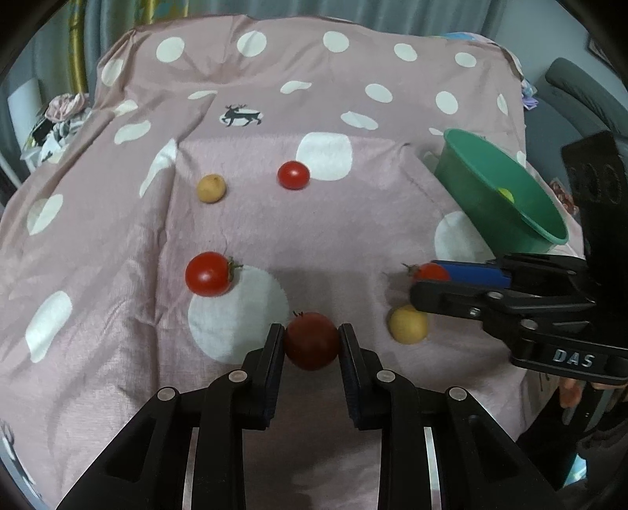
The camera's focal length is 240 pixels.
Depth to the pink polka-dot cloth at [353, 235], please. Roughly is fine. Approx. 20 centimeters
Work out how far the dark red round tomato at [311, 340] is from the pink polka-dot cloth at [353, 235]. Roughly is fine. Approx. 12 centimeters
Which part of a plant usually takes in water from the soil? The roots usually take in water from the soil.
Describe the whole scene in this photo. Two black gripper jaws hold a dark red round tomato above a pinkish cloth with white spots, where several small red and yellowish round items are scattered. On the right, another black gripper marked "DAS" is near a red tomato, with a green container behind it. Greyish-blue curtains hang in the background.
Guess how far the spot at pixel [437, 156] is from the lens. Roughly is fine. Approx. 33 centimeters
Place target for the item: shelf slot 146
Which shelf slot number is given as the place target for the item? The place target is shelf slot 146.
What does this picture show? It shows black grippers handling small tomatoes on a spotted pinkish cloth, with a green container nearby.
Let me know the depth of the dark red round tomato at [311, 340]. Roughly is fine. Approx. 11 centimeters
